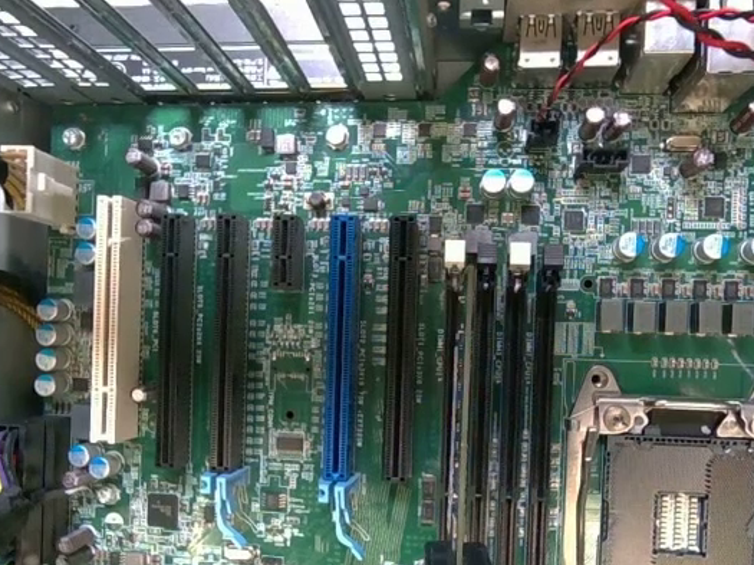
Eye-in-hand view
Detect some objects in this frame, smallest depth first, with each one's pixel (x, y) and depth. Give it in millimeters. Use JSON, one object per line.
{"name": "cylindrical capacitor", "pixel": [701, 160], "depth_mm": 178}
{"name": "cylindrical capacitor", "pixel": [619, 122], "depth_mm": 180}
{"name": "cylindrical capacitor", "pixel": [595, 117], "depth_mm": 180}
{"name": "cylindrical capacitor", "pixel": [710, 249], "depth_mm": 181}
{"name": "cylindrical capacitor", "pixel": [667, 247], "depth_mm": 182}
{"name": "cylindrical capacitor", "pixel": [506, 108], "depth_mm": 183}
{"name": "cylindrical capacitor", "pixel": [628, 246], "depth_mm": 184}
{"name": "cylindrical capacitor", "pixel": [520, 183], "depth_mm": 186}
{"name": "cylindrical capacitor", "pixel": [493, 183], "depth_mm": 188}
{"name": "black PCIe slot", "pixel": [404, 232], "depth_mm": 191}
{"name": "white PCI slot", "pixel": [119, 249], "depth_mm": 193}
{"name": "black PCIe slot", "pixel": [177, 269], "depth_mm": 197}
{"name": "black PCIe slot", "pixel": [229, 357], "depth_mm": 198}
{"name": "cylindrical capacitor", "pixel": [145, 164], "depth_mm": 201}
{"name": "cylindrical capacitor", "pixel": [106, 465], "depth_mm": 202}
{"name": "cylindrical capacitor", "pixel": [46, 334], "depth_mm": 202}
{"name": "cylindrical capacitor", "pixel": [48, 360], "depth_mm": 202}

